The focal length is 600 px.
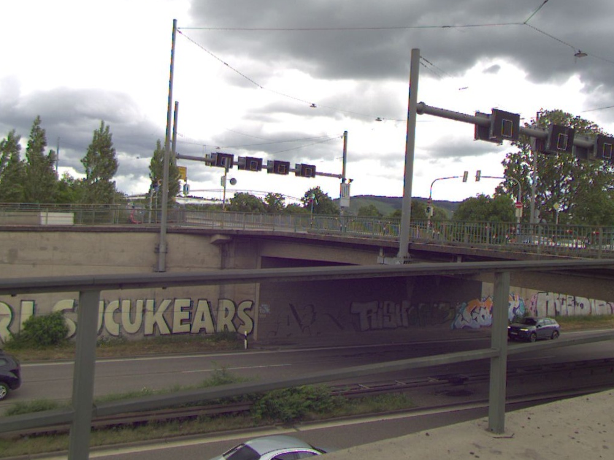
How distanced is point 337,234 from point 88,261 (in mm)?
13947

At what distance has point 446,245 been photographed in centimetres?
2390

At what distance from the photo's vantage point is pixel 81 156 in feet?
144

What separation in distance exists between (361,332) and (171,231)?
50.1 feet

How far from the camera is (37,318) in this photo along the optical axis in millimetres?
30749

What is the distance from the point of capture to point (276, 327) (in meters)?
39.4

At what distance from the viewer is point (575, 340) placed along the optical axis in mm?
44864

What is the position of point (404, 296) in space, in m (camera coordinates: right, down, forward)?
(7.22, 4.77, 45.94)

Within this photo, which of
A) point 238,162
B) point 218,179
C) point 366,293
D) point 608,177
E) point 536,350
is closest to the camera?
point 218,179

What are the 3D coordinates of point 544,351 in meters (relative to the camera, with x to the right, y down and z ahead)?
(14.86, 7.29, 39.27)

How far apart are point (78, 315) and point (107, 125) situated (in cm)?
1658

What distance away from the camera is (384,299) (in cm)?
4493

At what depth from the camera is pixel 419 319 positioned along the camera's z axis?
46909 millimetres

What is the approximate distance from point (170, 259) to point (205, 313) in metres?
4.04

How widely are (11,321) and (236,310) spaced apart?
13.1 meters

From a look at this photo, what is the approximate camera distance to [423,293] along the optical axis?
154 feet

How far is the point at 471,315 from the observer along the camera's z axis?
50636mm

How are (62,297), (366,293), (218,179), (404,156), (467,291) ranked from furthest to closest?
1. (467,291)
2. (366,293)
3. (218,179)
4. (62,297)
5. (404,156)

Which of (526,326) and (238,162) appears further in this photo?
(238,162)

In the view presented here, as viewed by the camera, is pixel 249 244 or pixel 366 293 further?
pixel 366 293

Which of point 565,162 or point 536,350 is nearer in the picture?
point 536,350

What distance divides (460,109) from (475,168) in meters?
32.0

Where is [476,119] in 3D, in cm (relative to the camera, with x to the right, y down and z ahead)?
(769, -484, 2795)
